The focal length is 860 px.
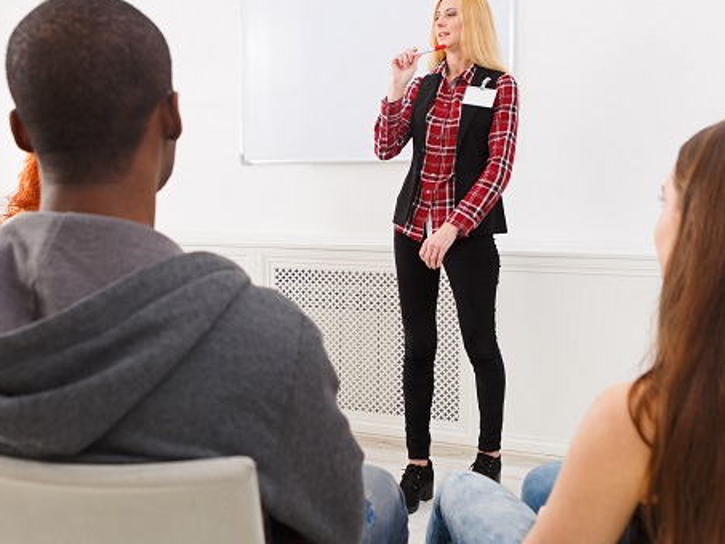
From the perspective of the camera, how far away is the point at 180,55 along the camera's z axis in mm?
3929

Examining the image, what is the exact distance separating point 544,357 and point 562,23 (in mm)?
1301

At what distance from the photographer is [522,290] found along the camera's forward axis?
3.40m

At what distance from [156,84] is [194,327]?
0.30m

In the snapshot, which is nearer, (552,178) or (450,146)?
(450,146)

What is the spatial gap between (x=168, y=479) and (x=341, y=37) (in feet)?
10.4

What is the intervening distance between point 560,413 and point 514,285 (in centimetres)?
51

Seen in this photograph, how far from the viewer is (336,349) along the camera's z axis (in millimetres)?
3646

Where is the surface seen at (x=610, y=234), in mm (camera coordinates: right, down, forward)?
(948, -151, 3455)

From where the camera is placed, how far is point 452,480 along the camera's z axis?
1.48 metres

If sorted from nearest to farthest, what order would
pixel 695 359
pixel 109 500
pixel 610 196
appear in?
1. pixel 109 500
2. pixel 695 359
3. pixel 610 196

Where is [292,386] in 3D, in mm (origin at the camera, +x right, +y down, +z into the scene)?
(-68, 109, 827)

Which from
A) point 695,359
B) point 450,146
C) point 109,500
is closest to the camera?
point 109,500

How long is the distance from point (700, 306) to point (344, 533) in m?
0.46

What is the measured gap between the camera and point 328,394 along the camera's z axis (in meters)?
0.87

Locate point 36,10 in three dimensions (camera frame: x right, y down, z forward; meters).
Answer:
(-0.36, -0.29, 0.90)

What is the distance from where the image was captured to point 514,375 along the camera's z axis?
344 cm

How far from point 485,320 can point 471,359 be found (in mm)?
145

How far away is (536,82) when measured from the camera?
11.4ft

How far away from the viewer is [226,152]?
394 cm

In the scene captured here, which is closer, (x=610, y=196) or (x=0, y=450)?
(x=0, y=450)

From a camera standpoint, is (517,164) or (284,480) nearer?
(284,480)

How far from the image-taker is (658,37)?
334 centimetres
